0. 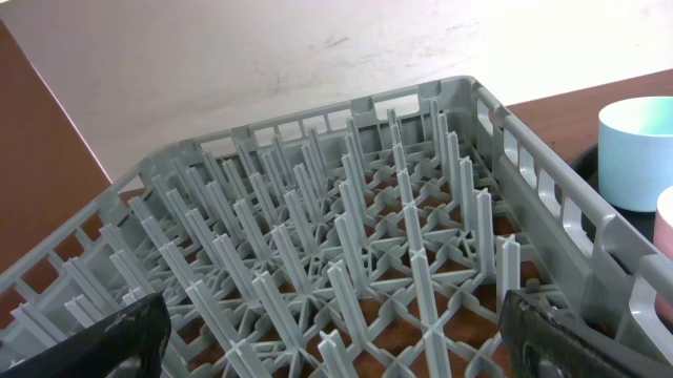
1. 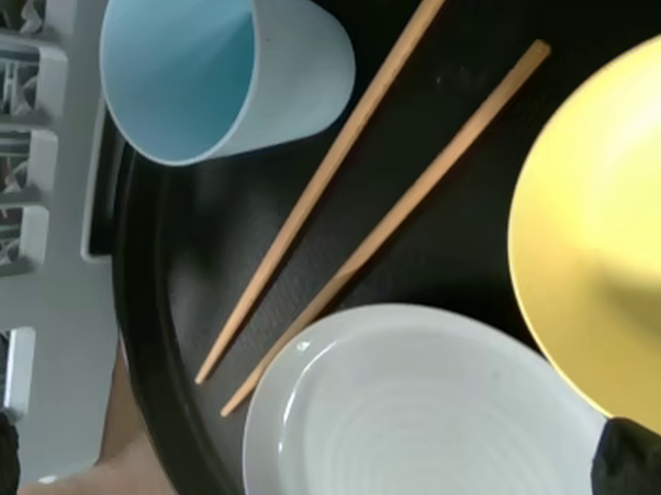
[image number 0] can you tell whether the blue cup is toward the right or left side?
right

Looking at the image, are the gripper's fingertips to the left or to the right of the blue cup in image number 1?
right

